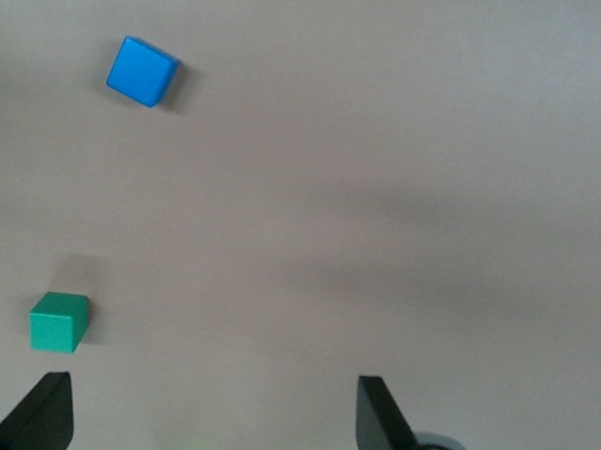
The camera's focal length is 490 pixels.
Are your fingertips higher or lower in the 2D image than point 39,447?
higher
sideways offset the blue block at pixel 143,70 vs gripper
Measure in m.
left 0.088 m
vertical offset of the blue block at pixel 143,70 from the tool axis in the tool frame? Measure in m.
up 0.157 m
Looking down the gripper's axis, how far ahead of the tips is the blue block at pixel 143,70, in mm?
312 mm
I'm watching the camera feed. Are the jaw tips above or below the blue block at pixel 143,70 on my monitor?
below
